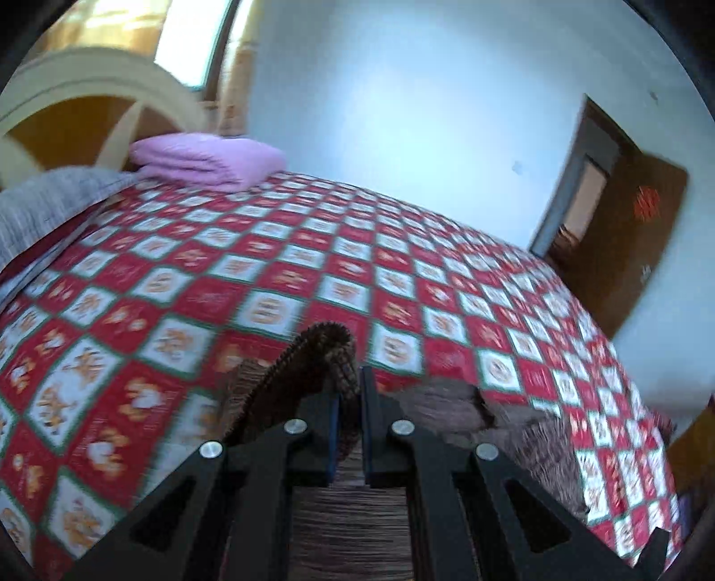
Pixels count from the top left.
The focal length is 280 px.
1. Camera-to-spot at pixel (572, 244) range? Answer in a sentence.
The camera depth at the spot at pixel (572, 244) is 315.3 centimetres.
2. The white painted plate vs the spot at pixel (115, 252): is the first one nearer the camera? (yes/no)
I can't see the white painted plate here.
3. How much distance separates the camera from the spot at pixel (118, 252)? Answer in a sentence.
Relative to the camera, the spot at pixel (118, 252) sits at a depth of 38.0 centimetres.
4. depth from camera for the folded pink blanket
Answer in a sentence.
The camera is separated from the folded pink blanket by 67.8 centimetres.
